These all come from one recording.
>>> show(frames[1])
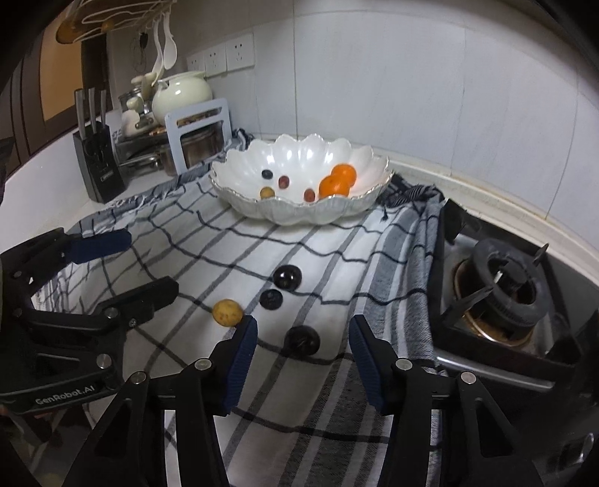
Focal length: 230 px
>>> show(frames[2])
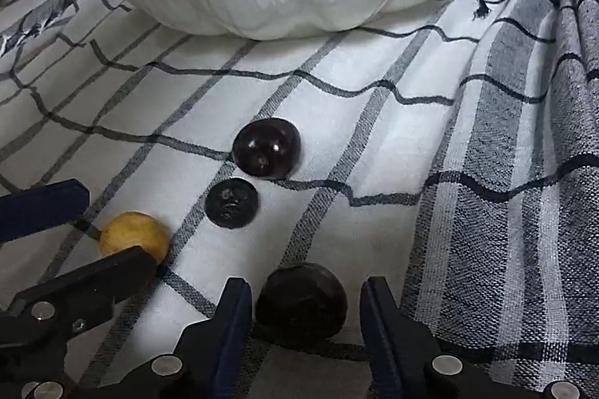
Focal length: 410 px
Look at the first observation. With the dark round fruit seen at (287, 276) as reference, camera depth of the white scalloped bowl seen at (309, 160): farther.
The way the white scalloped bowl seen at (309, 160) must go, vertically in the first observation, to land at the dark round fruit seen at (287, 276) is down.
